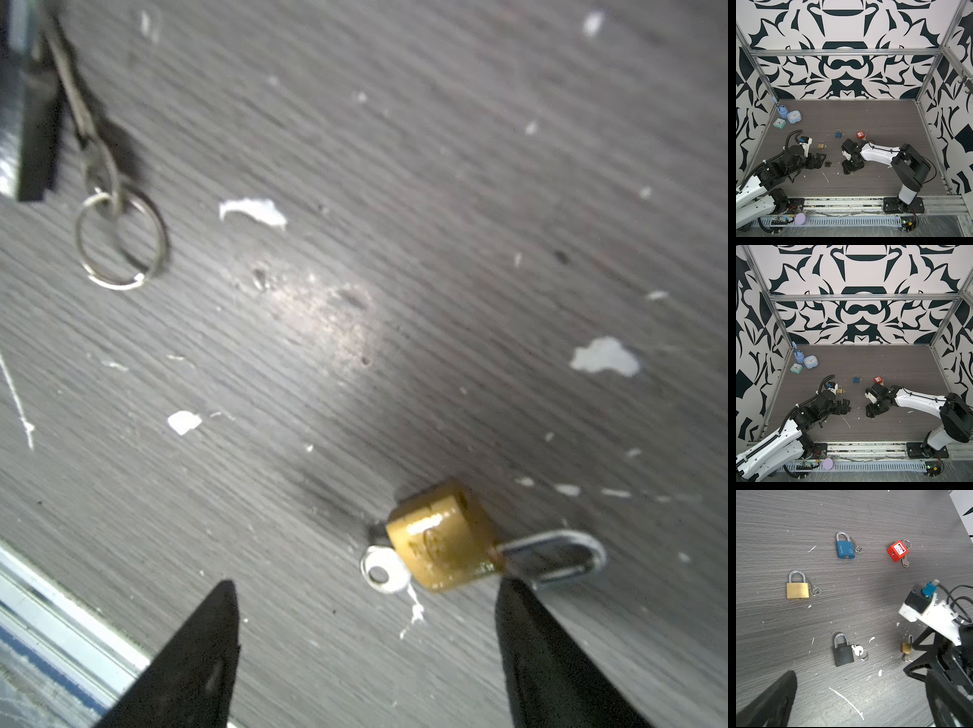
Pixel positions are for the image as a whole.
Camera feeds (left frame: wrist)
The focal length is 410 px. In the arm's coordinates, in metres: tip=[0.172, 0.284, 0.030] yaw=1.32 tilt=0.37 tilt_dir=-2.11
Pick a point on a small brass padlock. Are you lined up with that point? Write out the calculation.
Small brass padlock: at (444, 545)
Spot straight below the gripper: (388, 547)
Gap right in the image ≈ 0.016 m
Gap up in the image ≈ 0.013 m
Image right, in the arm's axes = (cos(yaw), sin(yaw)) = (cos(1.32), sin(1.32)) = (0.248, 0.969)
Image up, in the arm's axes = (-sin(yaw), cos(yaw)) = (-0.969, 0.248)
Move = gap right × image right + gap up × image up = 0.016 × (0.248, 0.969) + 0.013 × (-0.969, 0.248) = (-0.009, 0.019) m
New position = tip + move = (0.172, 0.284) + (-0.009, 0.019) = (0.163, 0.303) m
Distance to move = √((-0.009)² + 0.019²) = 0.021 m
Lined up (within 0.02 m)? 0.021 ≥ 0.02, so no
